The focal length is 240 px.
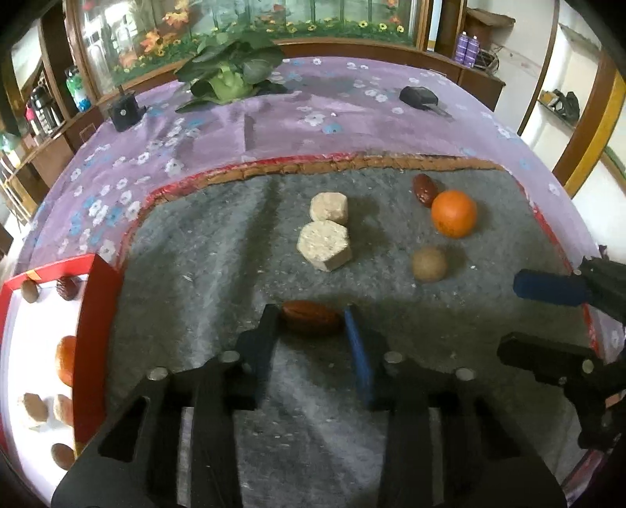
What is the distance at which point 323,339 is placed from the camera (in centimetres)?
11.9

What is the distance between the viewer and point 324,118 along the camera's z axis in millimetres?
232

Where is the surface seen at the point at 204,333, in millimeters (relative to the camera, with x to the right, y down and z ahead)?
(-58, 43, 118)

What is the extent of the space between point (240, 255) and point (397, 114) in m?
0.276

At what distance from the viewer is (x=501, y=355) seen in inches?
3.07

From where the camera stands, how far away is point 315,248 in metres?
0.132

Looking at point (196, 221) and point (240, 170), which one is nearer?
point (196, 221)

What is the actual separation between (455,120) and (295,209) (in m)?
0.306

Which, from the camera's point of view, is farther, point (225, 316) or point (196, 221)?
point (196, 221)

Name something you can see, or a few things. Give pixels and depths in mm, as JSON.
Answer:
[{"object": "red date", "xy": [311, 317], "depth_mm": 113}, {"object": "grey felt mat", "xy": [196, 274], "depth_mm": 138}]

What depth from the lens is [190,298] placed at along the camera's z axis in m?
0.130

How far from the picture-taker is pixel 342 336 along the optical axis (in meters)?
0.120

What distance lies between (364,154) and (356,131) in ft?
0.152

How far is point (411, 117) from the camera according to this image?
0.264 meters

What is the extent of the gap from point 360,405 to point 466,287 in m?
0.100

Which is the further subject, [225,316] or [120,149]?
[120,149]

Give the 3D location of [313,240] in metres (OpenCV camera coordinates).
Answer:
(0.002, -0.008, 0.135)

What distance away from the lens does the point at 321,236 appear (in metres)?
0.135
